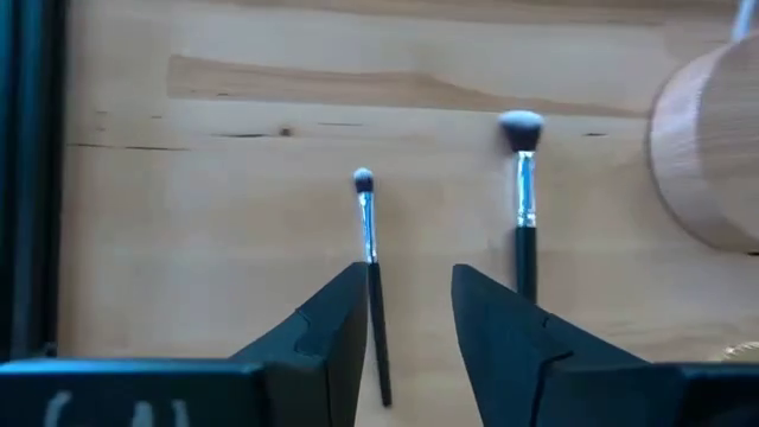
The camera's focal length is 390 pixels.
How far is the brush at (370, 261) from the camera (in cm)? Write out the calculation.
Actual size ≈ 13.8 cm
Opposite edges: (362, 167), (382, 402)
Apparent size = sqrt((382 - 362)^2 + (402 - 167)^2) = 236 px
Depth = focal length * actual size / apparent size = 390 * 13.8 / 236 = 22.8 cm
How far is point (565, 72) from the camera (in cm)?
25.5
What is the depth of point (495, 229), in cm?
24.0
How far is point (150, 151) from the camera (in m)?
0.212
